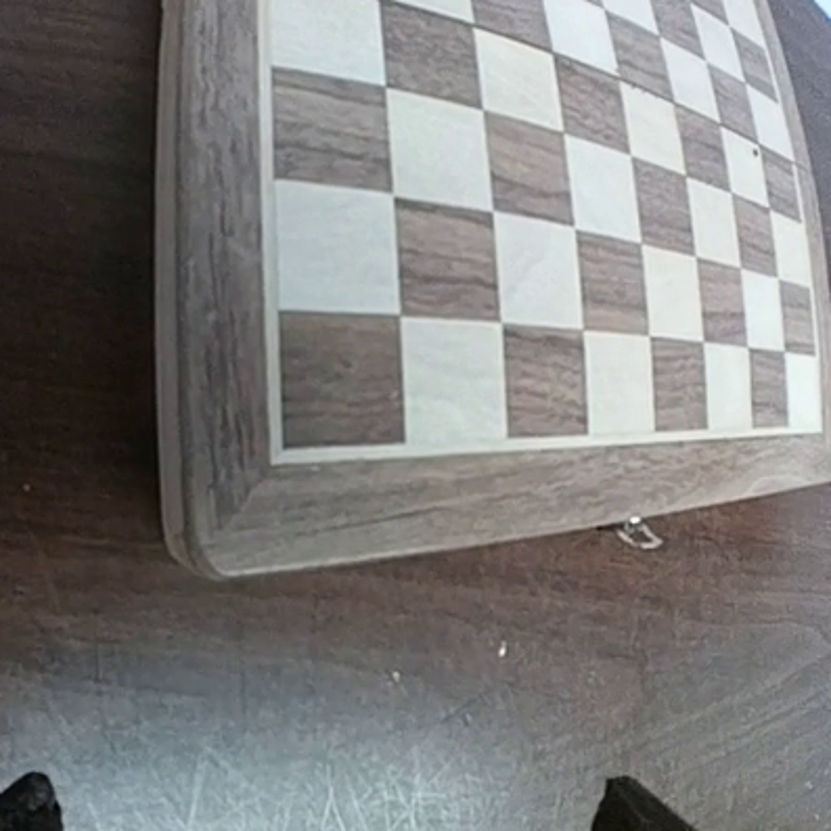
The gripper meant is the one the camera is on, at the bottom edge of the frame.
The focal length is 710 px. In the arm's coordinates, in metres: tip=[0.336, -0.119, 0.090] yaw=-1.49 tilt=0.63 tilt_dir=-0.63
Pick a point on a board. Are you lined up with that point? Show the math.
Board: at (513, 250)
Spot straight below the gripper: (190, 683)
Offset right in the picture ≈ 0.079 m
Offset up in the picture ≈ 0.111 m
Picture right, in the arm's axes = (cos(yaw), sin(yaw)) = (cos(-1.49), sin(-1.49)) = (0.081, -0.997)
Picture up, in the arm's axes = (-sin(yaw), cos(yaw)) = (0.997, 0.081)
Move = offset right × picture right + offset up × picture up = 0.079 × (0.081, -0.997) + 0.111 × (0.997, 0.081) = (0.117, -0.070) m
Target = tip + move = (0.336, -0.119) + (0.117, -0.070) = (0.453, -0.189) m
Length of the move = √(0.117² + (-0.070)²) = 0.136 m
Lined up (within 0.02 m)? 0.136 ≥ 0.02, so no
